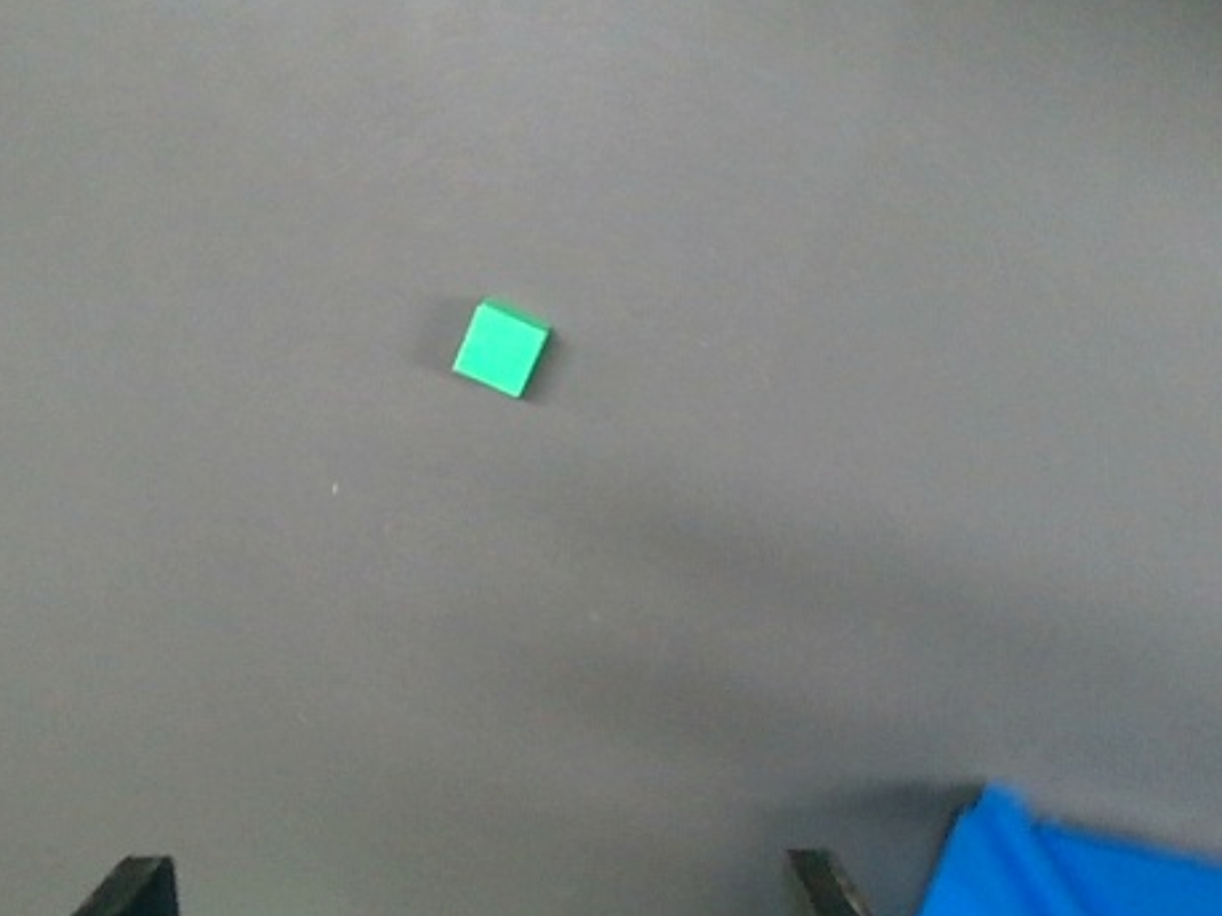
the green cube est. width (centimetres): 3.8
the green cube depth (centimetres): 50.2
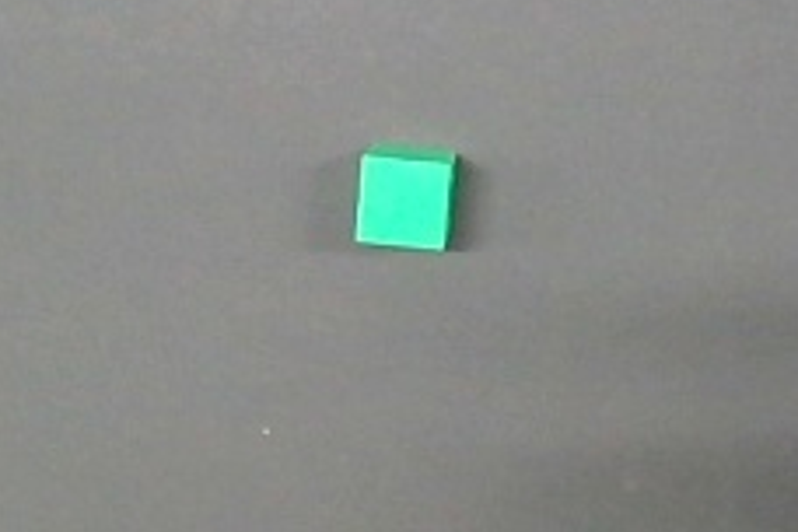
the green cube depth (centimetres): 53.4
